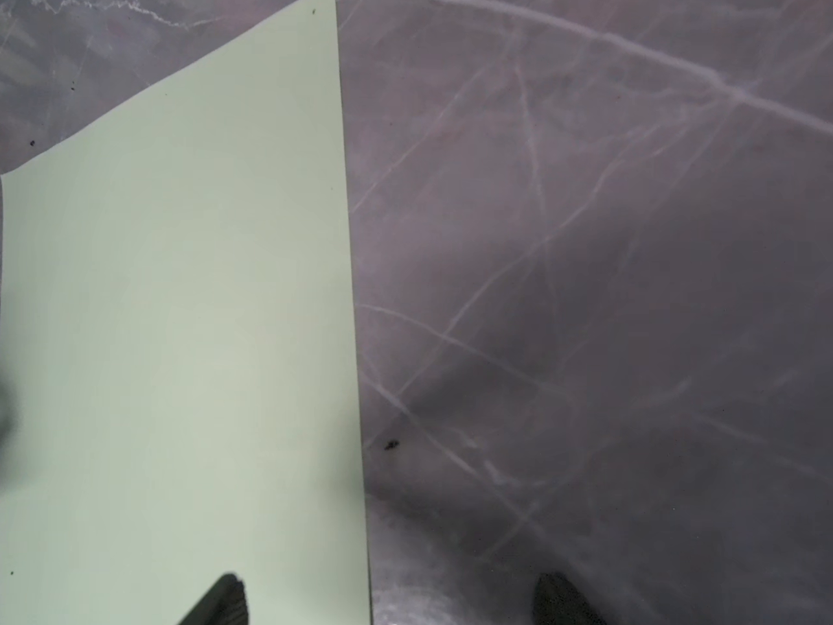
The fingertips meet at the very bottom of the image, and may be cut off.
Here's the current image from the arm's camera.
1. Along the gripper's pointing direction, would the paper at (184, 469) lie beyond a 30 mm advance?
yes
